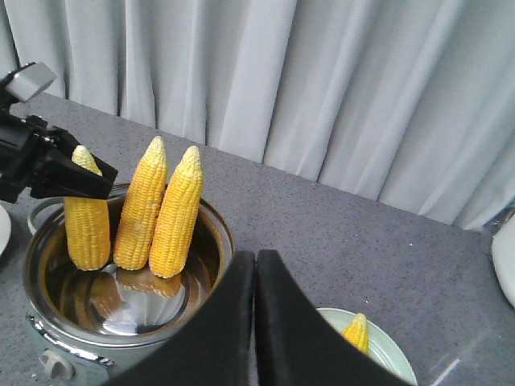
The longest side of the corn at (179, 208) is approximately 18 cm.
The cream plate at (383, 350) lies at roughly 54 cm from the camera.
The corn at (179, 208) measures 5 cm across.
